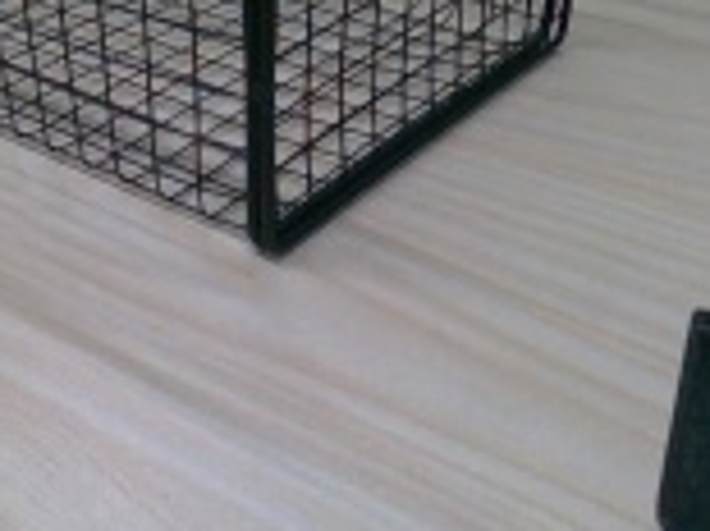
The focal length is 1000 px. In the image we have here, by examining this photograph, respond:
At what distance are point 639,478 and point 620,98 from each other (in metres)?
0.145

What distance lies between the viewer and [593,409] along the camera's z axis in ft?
0.621

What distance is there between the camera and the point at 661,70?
30.8cm

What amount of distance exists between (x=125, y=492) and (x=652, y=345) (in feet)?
0.348

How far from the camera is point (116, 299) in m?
0.207

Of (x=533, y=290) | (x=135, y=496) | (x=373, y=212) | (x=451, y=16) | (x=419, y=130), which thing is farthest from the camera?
(x=451, y=16)

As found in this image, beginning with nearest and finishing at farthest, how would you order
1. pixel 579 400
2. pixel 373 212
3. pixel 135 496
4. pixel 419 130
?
1. pixel 135 496
2. pixel 579 400
3. pixel 373 212
4. pixel 419 130

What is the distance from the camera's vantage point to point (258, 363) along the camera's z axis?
0.193m

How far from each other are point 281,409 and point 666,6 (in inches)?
8.99

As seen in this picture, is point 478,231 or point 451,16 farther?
point 451,16

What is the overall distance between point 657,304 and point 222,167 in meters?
0.106

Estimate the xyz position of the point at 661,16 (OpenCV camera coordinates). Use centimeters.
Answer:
(9.6, -8.0, 34.0)

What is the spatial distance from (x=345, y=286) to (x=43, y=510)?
0.083m

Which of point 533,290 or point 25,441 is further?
point 533,290

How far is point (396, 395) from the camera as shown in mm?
189

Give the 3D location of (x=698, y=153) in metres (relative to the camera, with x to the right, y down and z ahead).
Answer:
(0.084, -0.028, 0.269)

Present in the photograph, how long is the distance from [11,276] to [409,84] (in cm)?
13.3

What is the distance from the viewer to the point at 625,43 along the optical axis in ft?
1.056

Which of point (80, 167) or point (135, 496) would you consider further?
point (80, 167)

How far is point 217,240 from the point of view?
227 mm

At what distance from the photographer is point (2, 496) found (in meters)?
0.161

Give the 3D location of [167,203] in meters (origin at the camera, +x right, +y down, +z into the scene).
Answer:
(-0.046, -0.015, 0.238)

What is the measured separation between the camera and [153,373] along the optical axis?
0.189 m
